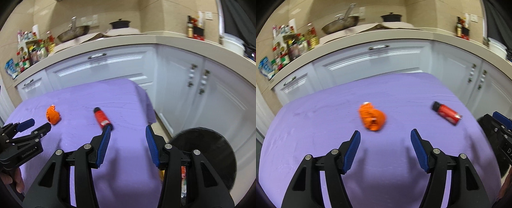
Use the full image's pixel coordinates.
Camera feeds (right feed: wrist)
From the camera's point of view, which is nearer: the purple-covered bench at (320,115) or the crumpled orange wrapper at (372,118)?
The crumpled orange wrapper
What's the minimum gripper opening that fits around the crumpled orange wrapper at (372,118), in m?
0.039m
